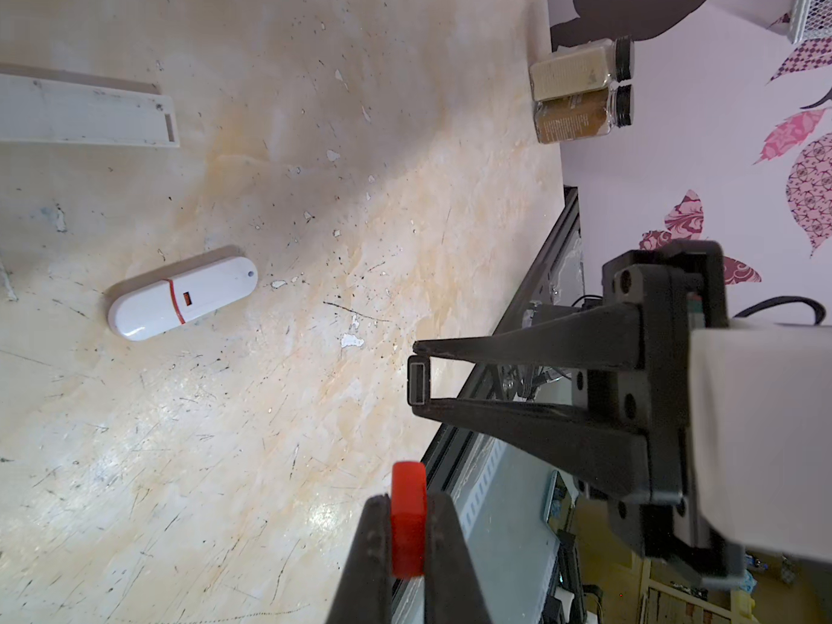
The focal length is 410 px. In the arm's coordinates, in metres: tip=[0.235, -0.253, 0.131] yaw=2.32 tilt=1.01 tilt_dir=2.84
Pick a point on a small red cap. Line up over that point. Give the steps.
Small red cap: pixel (410, 501)
Where the gripper would land: (163, 418)
Error right in the image ≈ -0.002 m
Error up in the image ≈ 0.008 m (as if seen from straight overhead; perspective puts the point's pixel below the landing spot)
Image right, in the arm's axes = (cos(yaw), sin(yaw)) = (cos(2.32), sin(2.32)) = (-0.681, 0.732)
Image up, in the arm's axes = (-sin(yaw), cos(yaw)) = (-0.732, -0.681)
Move = error right × image right + error up × image up = -0.002 × (-0.681, 0.732) + 0.008 × (-0.732, -0.681) = (-0.004, -0.007) m
Target = tip + move = (0.235, -0.253) + (-0.004, -0.007) = (0.231, -0.260) m
Length of the move = √((-0.004)² + (-0.007)²) = 0.008 m
Lined up already (within 0.02 m)? 0.008 < 0.02, so yes
